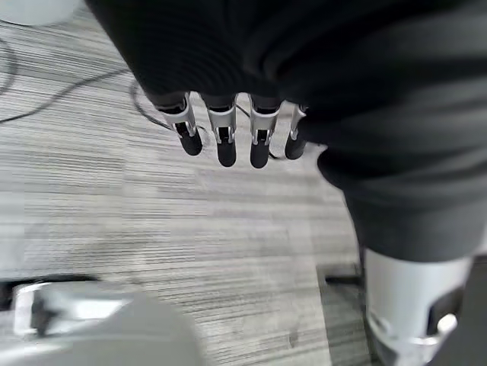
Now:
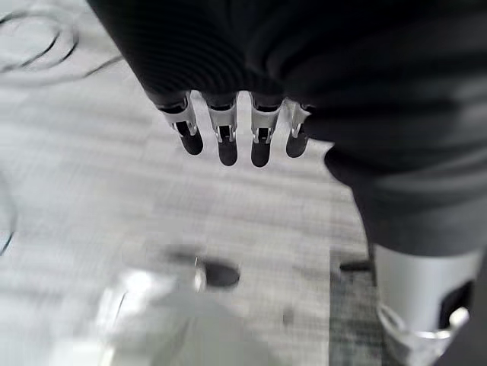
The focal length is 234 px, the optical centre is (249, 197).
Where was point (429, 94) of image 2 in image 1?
on the gripper
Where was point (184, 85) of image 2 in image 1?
on the gripper
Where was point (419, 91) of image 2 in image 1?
on the gripper
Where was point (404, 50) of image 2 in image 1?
on the gripper
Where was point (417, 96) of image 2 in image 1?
on the gripper
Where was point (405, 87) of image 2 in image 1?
on the gripper
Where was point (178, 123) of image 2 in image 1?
on the gripper
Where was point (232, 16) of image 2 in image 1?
on the gripper
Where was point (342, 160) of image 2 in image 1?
on the gripper
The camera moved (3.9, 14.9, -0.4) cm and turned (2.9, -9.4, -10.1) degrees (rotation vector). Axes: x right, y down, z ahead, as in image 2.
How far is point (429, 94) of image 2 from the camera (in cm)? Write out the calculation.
Match in image 1: it moves with the camera, so can't triangulate
Estimated depth ≈ 5.2 cm
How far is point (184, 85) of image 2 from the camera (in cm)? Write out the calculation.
Match in image 1: it moves with the camera, so can't triangulate
Estimated depth ≈ 7.2 cm
